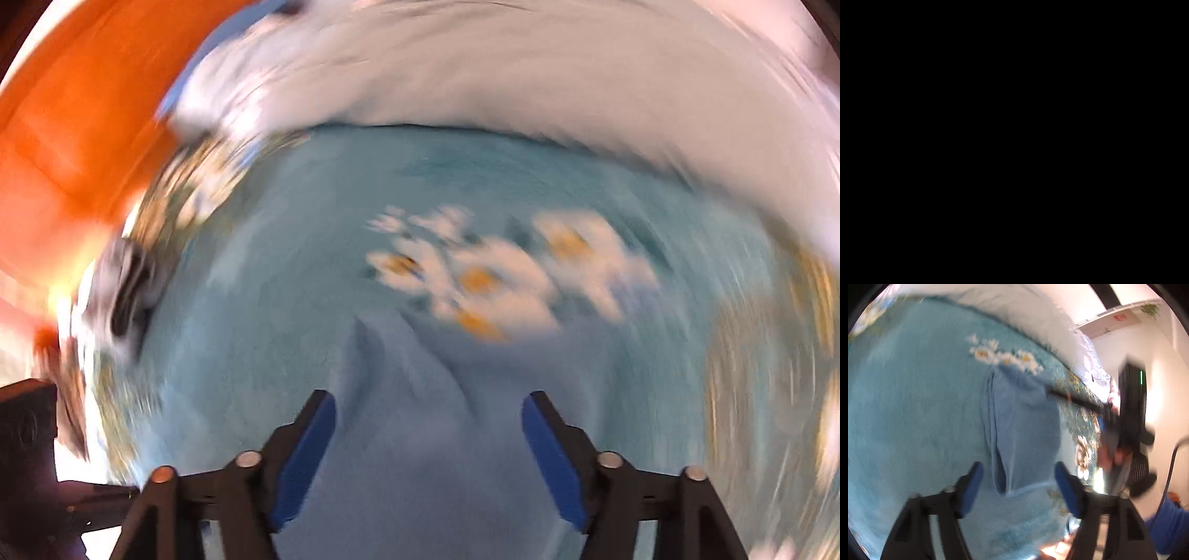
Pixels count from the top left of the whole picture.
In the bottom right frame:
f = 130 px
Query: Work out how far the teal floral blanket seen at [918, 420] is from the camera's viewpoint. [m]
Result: 0.147 m or so.
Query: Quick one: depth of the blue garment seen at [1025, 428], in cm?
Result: About 25.6 cm from the camera.
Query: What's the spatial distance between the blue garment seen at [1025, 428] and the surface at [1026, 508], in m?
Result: 0.167 m
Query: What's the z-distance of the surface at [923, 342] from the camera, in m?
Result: Approximately 0.155 m.
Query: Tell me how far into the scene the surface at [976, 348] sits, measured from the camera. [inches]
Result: Close to 9.2 in.
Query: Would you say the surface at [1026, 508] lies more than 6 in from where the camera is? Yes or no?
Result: yes
